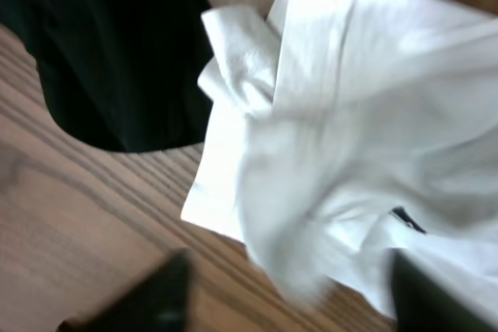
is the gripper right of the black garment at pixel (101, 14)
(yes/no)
Yes

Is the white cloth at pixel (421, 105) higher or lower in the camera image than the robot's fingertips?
Higher

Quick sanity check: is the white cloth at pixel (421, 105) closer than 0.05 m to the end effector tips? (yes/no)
No

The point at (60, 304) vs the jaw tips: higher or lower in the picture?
Lower

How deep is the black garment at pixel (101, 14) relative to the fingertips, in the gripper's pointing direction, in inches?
2.6 in

